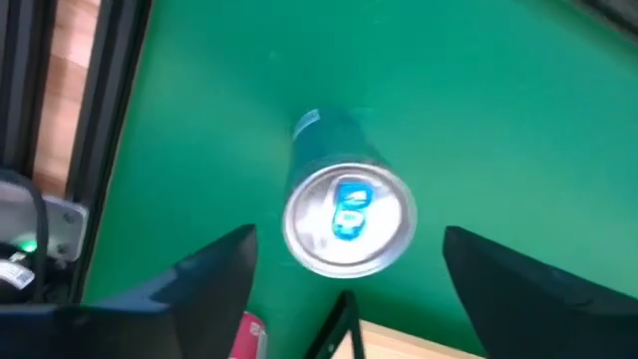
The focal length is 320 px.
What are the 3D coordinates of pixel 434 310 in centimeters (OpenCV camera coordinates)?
(11.2, 12.7, 31.9)

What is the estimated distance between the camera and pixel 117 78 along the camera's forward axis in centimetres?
22.1

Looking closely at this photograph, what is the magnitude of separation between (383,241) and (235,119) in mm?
159

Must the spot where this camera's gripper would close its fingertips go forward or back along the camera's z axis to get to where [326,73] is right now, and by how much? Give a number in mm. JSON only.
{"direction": "forward", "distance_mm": 125}

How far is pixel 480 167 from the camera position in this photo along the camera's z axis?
0.265 metres

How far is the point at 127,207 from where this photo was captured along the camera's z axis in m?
0.266

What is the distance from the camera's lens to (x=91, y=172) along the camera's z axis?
0.804ft

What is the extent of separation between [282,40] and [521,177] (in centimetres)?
22.1

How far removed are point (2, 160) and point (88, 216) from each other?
0.229ft

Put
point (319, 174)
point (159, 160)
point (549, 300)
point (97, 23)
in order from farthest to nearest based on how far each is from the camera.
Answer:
point (159, 160) → point (97, 23) → point (319, 174) → point (549, 300)

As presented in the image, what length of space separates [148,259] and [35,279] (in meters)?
0.077

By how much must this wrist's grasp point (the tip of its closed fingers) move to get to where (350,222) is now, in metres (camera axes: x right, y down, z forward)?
(0.001, -0.003, 0.020)

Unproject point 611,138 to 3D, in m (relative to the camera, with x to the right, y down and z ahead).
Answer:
(0.235, -0.036, 0.259)

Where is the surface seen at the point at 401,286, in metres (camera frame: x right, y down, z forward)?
(0.076, 0.099, 0.307)

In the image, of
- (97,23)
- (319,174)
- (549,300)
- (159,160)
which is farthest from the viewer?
(159,160)

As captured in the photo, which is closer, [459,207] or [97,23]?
[97,23]

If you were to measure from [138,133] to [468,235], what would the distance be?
242 millimetres

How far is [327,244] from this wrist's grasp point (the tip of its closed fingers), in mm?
25

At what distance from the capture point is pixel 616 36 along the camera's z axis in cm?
23.4

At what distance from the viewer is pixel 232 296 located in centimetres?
8.4

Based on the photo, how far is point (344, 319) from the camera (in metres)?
0.283

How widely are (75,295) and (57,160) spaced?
120 mm

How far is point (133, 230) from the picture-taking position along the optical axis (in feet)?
0.898

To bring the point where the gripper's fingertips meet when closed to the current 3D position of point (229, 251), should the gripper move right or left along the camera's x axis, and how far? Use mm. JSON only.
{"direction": "left", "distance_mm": 34}

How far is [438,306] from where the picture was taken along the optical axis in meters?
0.317

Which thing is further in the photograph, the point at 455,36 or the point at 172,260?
the point at 172,260

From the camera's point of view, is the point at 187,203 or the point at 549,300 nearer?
the point at 549,300
